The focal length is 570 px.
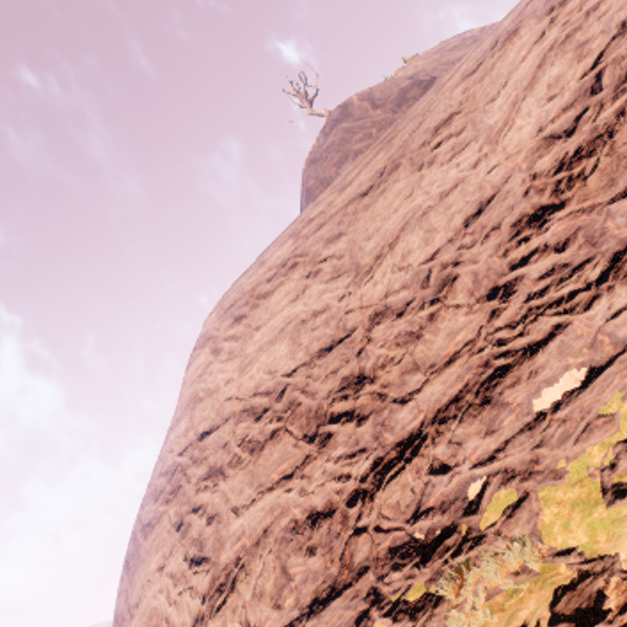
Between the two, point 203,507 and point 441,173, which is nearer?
point 203,507

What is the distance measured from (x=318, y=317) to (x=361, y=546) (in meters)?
5.21

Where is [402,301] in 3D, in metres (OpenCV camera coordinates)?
(1.26, -0.16, 7.98)

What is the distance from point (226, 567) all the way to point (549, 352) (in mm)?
4863

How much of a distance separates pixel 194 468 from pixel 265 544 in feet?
11.6

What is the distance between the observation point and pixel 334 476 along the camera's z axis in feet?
21.1

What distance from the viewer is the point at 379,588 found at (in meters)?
4.46

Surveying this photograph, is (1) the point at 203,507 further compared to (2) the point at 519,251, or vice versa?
(1) the point at 203,507

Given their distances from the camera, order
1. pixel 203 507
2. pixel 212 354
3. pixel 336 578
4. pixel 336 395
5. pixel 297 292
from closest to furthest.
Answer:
pixel 336 578 < pixel 336 395 < pixel 203 507 < pixel 297 292 < pixel 212 354

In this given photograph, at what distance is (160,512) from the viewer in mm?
9956

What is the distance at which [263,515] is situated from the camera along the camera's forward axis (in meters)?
7.11

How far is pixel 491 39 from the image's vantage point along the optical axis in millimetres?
11242

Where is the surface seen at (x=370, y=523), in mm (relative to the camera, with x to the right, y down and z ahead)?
(547, 2006, 5311)

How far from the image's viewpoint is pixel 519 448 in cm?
410

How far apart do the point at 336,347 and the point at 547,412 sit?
190 inches

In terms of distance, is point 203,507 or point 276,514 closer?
point 276,514

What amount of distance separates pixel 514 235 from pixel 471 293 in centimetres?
82

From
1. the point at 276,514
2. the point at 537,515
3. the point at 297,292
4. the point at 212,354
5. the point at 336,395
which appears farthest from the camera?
the point at 212,354

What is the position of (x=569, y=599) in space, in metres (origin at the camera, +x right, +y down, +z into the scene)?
(1.16, 1.30, 2.50)

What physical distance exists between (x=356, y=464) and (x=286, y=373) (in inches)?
134

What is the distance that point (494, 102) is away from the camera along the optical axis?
9.06m

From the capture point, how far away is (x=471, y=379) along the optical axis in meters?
5.52

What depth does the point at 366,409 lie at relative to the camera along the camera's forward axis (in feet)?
22.7
